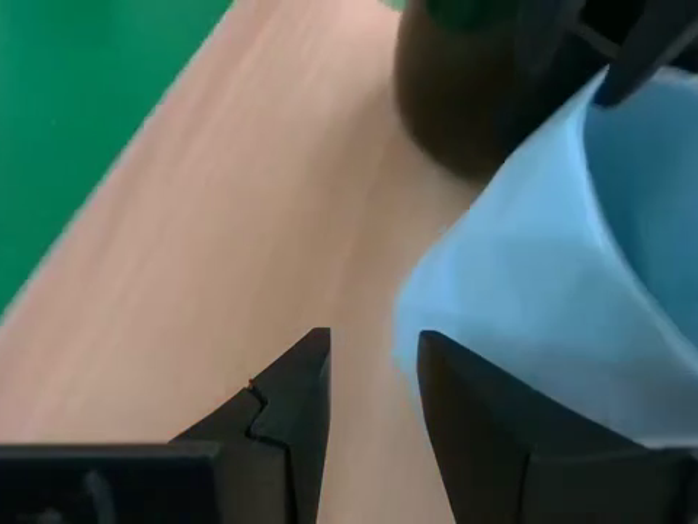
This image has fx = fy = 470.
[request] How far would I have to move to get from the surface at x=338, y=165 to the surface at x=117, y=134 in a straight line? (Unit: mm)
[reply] 105 mm
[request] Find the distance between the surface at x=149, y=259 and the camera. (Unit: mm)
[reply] 149 mm
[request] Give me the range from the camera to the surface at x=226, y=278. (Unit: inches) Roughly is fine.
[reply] 6 in
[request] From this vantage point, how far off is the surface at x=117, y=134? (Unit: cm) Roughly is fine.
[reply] 21 cm
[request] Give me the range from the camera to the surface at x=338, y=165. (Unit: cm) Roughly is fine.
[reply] 19 cm
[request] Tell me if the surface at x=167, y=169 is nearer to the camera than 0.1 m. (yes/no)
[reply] no
